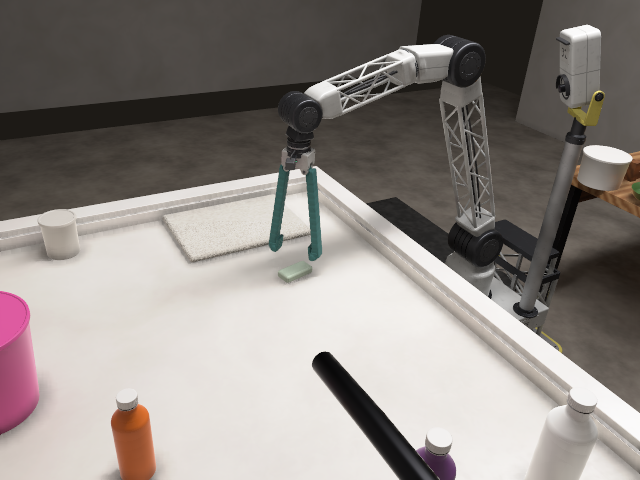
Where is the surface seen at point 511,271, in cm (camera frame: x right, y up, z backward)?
(74.1, -12.2, -223.4)

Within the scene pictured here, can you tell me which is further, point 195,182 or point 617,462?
point 195,182

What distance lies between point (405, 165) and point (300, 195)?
2.610m

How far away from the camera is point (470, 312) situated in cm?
152.8

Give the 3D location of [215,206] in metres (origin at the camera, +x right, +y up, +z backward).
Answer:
(-0.363, 0.116, -2.005)

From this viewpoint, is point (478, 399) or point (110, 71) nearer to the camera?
point (478, 399)

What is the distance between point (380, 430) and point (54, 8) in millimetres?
5339

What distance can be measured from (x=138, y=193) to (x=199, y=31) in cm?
245.6

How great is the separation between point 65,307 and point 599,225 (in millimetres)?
3513

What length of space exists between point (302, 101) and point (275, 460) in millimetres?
834

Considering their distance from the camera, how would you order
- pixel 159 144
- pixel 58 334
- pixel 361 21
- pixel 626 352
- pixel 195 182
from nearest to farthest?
1. pixel 58 334
2. pixel 626 352
3. pixel 195 182
4. pixel 159 144
5. pixel 361 21

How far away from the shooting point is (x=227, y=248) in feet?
5.819

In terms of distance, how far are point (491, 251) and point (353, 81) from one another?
90.6 centimetres

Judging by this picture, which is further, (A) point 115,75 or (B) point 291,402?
(A) point 115,75

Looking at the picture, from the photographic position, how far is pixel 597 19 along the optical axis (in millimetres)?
4763

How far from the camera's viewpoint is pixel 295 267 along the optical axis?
5.570 ft

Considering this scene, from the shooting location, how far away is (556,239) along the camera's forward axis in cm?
290.0

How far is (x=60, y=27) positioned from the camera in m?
5.077

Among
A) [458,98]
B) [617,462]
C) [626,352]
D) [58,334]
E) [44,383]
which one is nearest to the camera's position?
[617,462]

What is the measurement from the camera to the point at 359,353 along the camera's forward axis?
1.426 metres

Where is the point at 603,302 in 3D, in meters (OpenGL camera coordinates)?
(1.537, -0.339, -3.132)

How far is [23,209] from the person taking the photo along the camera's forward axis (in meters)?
3.673

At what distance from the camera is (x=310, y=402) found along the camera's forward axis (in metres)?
1.279
